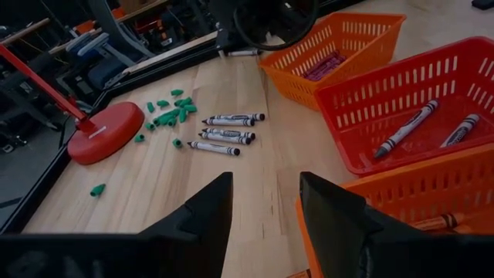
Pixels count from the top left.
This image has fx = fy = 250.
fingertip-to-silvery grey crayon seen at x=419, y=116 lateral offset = right: 0.158 meters
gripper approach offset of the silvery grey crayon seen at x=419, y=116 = 0.142 meters
